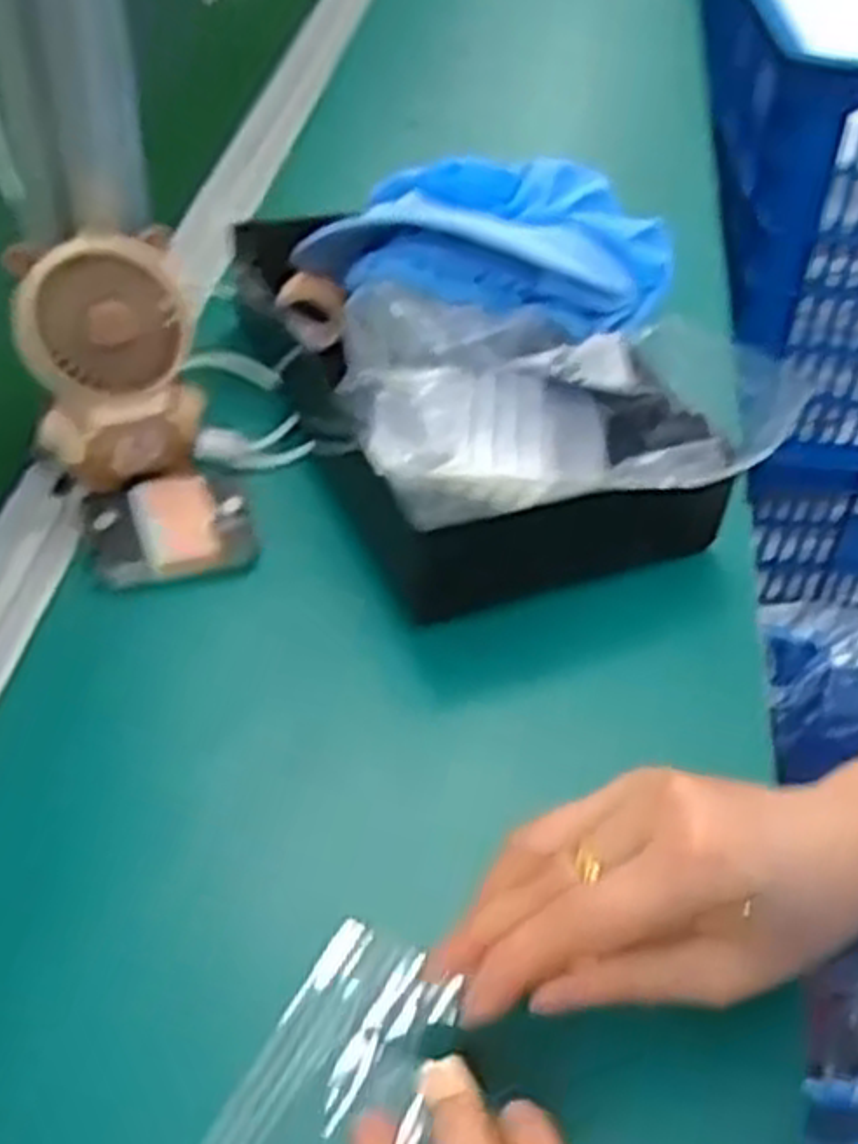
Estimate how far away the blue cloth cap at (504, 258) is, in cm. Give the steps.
Opposite edges: (313, 232), (663, 299)
True span ≈ 18.0 cm
Span in the image = √((663 − 313)² + (299 − 232)²) = 356 px
Focal length ≈ 1200 px
Distance = focal length × true span ÷ span in the image = 1200 × 18.0 ÷ 356 = 60.7 cm
